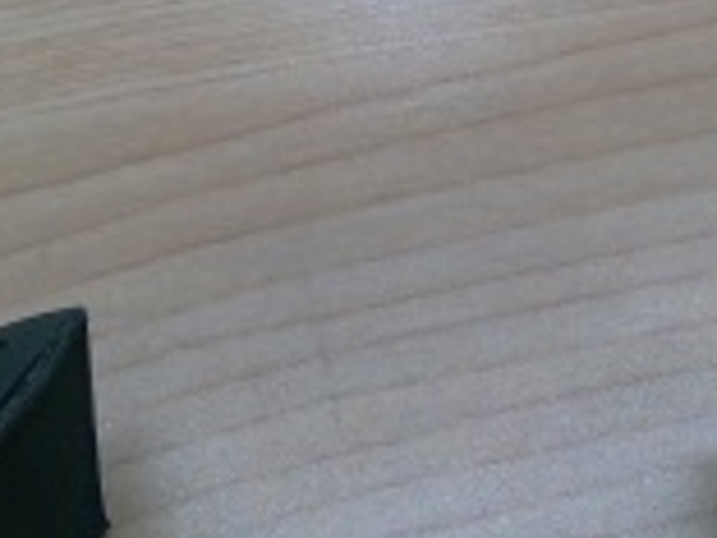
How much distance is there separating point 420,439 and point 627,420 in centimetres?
2.3

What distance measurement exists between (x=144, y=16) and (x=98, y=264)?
0.04 meters

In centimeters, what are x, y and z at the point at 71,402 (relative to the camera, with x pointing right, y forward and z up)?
(-2.4, 8.5, -1.1)

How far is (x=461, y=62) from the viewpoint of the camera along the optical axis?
137mm

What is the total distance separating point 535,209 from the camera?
0.12m

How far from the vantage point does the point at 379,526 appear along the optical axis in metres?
0.10

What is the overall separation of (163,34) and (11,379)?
74mm

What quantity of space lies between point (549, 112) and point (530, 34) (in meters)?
0.01

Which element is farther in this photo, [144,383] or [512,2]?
[512,2]

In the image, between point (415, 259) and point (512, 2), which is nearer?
point (415, 259)

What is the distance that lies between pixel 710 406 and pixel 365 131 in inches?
2.14

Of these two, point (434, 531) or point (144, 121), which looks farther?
point (144, 121)

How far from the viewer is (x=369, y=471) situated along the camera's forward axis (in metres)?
0.11

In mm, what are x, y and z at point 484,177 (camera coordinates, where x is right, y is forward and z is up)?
(16, 127, 11)

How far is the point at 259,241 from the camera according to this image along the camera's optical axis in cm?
12.1

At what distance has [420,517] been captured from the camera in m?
0.10

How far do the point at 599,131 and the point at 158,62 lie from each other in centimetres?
6.0

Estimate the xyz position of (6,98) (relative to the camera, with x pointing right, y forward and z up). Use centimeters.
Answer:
(-4.6, 13.3, 2.2)

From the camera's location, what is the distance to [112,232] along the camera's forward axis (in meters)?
0.12

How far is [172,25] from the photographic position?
0.14 m

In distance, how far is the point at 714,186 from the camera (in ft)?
0.41
